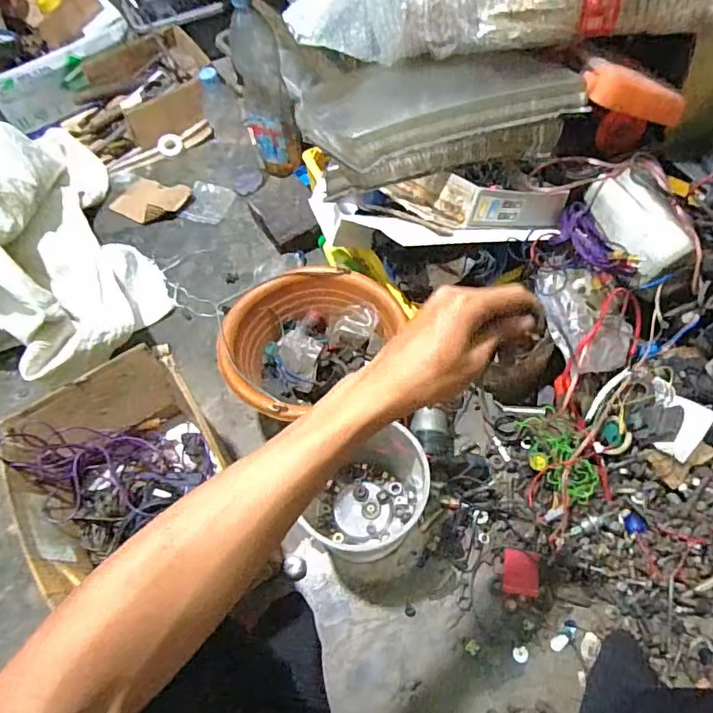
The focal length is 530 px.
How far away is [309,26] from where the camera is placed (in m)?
0.689

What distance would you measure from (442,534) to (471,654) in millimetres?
158

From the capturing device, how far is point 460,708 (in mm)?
637

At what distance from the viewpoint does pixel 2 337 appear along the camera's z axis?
0.940 metres

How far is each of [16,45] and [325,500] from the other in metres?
1.179

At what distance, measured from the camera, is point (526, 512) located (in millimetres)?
715

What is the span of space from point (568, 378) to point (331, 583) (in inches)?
17.28

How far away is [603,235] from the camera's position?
2.577 ft

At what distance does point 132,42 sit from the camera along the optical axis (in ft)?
4.125

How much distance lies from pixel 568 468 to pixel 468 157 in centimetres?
46.2

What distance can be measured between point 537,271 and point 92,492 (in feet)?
2.252

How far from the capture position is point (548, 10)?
67.6cm

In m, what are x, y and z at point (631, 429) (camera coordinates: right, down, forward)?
(0.396, 0.105, 0.726)

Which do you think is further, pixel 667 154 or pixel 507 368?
pixel 667 154

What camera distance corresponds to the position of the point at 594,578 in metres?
0.684

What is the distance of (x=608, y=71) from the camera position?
0.717 m

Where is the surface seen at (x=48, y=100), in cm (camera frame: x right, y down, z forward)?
(-69.3, -57.5, 127.7)

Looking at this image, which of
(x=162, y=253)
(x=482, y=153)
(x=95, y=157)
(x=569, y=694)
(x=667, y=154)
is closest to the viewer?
(x=569, y=694)

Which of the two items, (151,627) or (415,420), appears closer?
(151,627)

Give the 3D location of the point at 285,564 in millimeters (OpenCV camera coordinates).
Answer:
(-97, 294, 730)

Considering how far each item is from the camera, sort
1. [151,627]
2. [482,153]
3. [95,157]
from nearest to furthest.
1. [151,627]
2. [482,153]
3. [95,157]

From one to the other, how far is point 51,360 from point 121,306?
5.58 inches

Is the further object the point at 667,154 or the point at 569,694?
the point at 667,154
